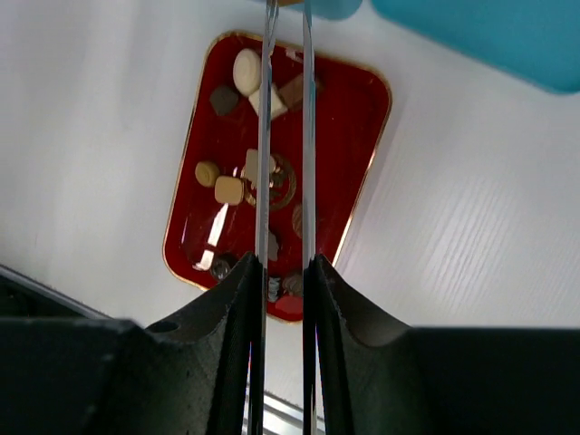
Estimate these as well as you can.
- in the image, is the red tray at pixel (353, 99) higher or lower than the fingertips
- higher
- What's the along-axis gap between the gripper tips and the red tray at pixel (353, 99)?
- 7.5 in
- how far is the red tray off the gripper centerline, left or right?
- 2.2 in right
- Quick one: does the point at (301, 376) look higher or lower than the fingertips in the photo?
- lower
